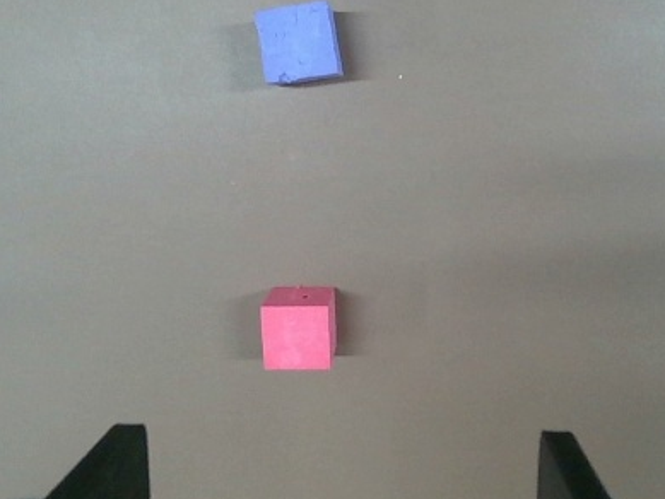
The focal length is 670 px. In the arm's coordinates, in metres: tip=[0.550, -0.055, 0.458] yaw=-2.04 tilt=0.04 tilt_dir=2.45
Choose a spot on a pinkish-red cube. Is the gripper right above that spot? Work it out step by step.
Pinkish-red cube: at (296, 313)
Going straight down, the gripper lands at: (380, 220)
Offset right in the picture ≈ -0.076 m
Offset up in the picture ≈ -0.076 m
Picture right, in the arm's axes = (cos(yaw), sin(yaw)) = (cos(-2.04), sin(-2.04)) = (-0.452, -0.892)
Picture up, in the arm's axes = (-sin(yaw), cos(yaw)) = (0.892, -0.452)
Move = offset right * picture right + offset up * picture up = -0.076 * (-0.452, -0.892) + (-0.076) * (0.892, -0.452) = (-0.033, 0.102) m
New position = tip + move = (0.550, -0.055) + (-0.033, 0.102) = (0.517, 0.047) m
Distance to move = sqrt((-0.033)^2 + 0.102^2) = 0.107 m
Lined up (within 0.02 m)? 0.107 >= 0.02, so no
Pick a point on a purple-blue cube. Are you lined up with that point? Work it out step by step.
Purple-blue cube: at (300, 46)
Going straight down, the gripper lands at: (380, 220)
Offset right in the picture ≈ -0.062 m
Offset up in the picture ≈ 0.153 m
Picture right, in the arm's axes = (cos(yaw), sin(yaw)) = (cos(-2.04), sin(-2.04)) = (-0.452, -0.892)
Picture up, in the arm's axes = (-sin(yaw), cos(yaw)) = (0.892, -0.452)
Move = offset right * picture right + offset up * picture up = -0.062 * (-0.452, -0.892) + 0.153 * (0.892, -0.452) = (0.164, -0.014) m
New position = tip + move = (0.550, -0.055) + (0.164, -0.014) = (0.714, -0.069) m
Distance to move = sqrt(0.164^2 + (-0.014)^2) = 0.165 m
Lined up (within 0.02 m)? 0.165 >= 0.02, so no
